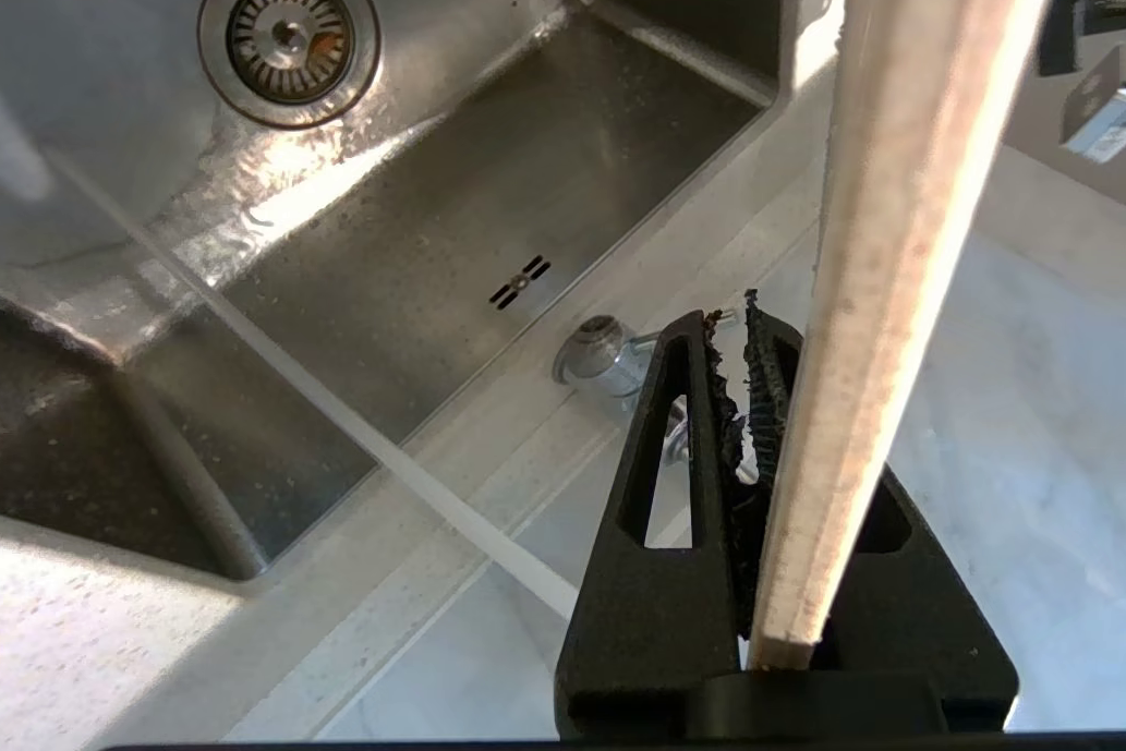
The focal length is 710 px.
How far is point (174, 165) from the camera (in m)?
0.433
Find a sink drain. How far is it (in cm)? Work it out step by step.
Pixel: (286, 27)
Opposite edges: (200, 47), (377, 47)
Apparent span = 377 - 200 = 177 px
Physical span ≈ 11.0 cm
Depth = focal length * physical span / apparent span = 710 * 11.0 / 177 = 44.1 cm
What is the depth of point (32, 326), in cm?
43.8
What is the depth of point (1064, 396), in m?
0.545
